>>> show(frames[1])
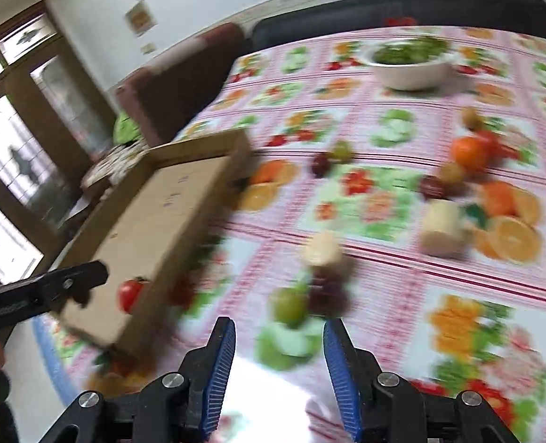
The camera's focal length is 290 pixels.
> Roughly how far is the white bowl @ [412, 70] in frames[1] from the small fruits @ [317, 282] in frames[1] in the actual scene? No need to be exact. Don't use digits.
thirty-one centimetres
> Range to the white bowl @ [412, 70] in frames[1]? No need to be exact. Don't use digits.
thirty-one centimetres
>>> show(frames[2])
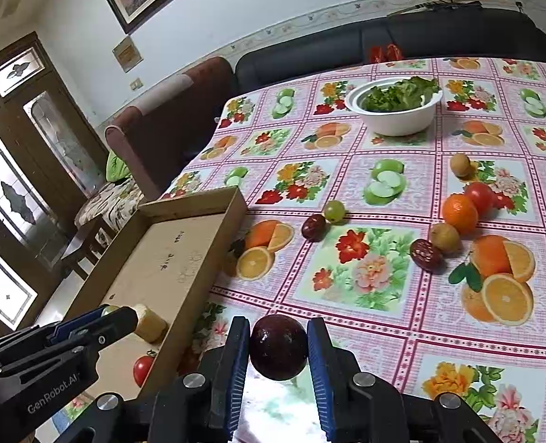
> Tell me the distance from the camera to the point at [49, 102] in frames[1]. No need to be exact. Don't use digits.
two hundred twenty-five centimetres
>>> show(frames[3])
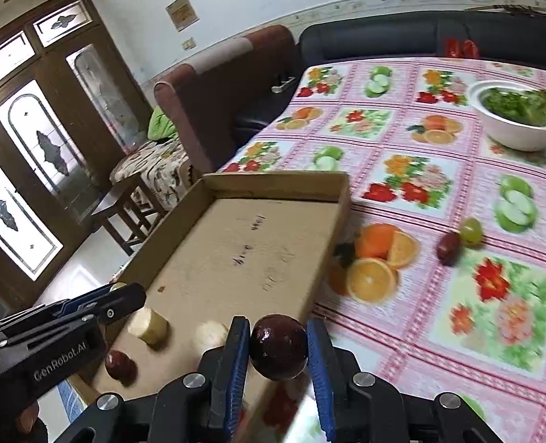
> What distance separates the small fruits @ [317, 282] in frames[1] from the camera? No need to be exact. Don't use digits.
eighteen centimetres
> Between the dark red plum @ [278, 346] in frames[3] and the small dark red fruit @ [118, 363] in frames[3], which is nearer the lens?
the dark red plum
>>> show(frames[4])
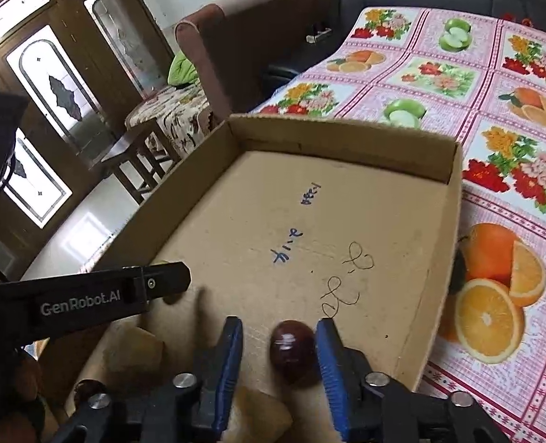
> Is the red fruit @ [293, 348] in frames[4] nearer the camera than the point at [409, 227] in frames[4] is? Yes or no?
yes
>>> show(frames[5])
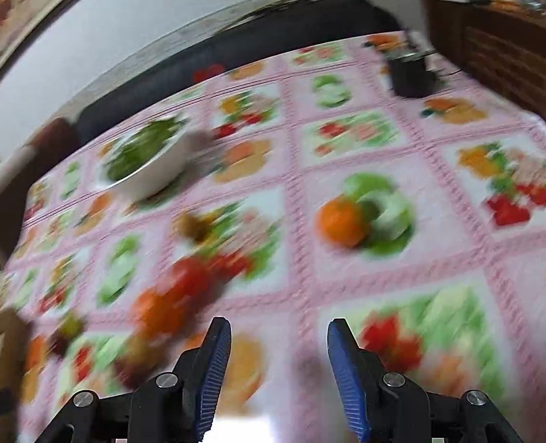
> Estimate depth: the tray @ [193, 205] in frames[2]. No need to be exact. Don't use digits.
forty-one centimetres
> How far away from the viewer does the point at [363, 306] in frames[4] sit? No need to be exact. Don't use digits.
fourteen centimetres
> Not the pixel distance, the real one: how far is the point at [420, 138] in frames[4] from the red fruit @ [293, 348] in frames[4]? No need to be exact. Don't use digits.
fifteen centimetres
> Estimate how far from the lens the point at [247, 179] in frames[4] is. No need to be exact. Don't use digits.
twenty-five centimetres
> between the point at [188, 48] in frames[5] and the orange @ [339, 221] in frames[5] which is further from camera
the point at [188, 48] in frames[5]
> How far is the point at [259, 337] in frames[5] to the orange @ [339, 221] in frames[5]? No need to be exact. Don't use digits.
nine centimetres
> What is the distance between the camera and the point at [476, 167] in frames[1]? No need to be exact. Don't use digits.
twenty centimetres
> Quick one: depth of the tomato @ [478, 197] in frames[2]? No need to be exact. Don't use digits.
twenty-two centimetres
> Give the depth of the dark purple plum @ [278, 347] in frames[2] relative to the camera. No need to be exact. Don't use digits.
eleven centimetres
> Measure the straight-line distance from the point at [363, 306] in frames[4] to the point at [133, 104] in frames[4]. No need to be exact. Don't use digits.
three hundred twenty-four centimetres
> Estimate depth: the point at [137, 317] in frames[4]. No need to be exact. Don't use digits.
eighteen centimetres
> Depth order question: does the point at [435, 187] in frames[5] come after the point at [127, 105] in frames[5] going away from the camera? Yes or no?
no
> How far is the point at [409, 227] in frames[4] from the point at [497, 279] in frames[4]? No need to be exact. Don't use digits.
seven centimetres
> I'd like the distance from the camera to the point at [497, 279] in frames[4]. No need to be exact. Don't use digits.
thirteen centimetres
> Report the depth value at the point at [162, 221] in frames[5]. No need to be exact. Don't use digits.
twenty-nine centimetres
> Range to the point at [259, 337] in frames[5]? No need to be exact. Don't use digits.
seventeen centimetres
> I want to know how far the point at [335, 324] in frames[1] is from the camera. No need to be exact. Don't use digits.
eleven centimetres
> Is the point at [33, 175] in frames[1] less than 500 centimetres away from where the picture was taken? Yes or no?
yes
